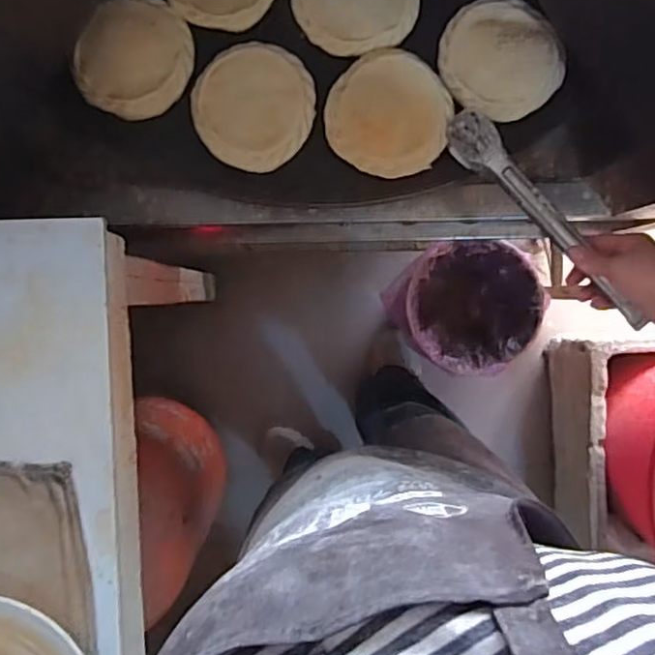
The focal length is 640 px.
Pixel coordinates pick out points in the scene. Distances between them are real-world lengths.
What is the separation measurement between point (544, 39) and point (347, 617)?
63.2 cm

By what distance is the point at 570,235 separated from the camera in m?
0.609

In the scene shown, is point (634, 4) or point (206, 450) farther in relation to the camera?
point (206, 450)

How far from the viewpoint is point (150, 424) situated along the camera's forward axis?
39.43 inches

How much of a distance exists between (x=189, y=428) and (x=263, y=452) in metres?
0.237

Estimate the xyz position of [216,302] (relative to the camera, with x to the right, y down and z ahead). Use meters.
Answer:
(-0.227, -0.052, 1.320)

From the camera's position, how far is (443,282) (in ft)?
4.334

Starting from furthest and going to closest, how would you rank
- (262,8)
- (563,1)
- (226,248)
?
(226,248), (262,8), (563,1)

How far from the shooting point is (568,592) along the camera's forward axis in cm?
26.8

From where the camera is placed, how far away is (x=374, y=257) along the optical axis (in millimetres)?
1305

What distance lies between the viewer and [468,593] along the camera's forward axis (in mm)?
269

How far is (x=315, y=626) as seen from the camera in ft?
0.935

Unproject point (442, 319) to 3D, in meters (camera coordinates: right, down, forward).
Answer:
(0.241, -0.016, 1.348)

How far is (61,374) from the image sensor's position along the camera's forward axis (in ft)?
1.967

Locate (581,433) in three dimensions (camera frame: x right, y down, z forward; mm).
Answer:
(467, 195, 1181)

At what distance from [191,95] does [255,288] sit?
66.2 centimetres

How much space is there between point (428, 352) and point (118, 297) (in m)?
0.608

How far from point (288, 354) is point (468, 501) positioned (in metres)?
0.960

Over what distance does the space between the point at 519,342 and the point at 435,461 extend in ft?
1.655

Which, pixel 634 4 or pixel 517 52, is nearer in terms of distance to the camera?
pixel 634 4

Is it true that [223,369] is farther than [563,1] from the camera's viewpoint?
Yes

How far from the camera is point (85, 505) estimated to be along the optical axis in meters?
0.606

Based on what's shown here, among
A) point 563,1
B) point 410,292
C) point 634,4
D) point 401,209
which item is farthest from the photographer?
point 410,292
